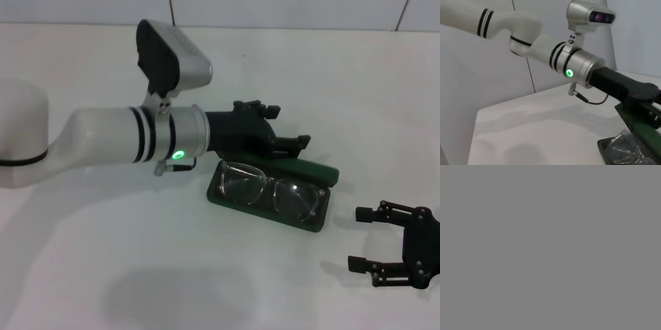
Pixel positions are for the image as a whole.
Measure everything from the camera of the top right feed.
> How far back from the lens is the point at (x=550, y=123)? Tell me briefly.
Looks like 0.523 m.
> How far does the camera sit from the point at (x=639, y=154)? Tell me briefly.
I'd estimate 0.316 m.
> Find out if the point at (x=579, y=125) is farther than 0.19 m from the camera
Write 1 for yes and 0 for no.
1
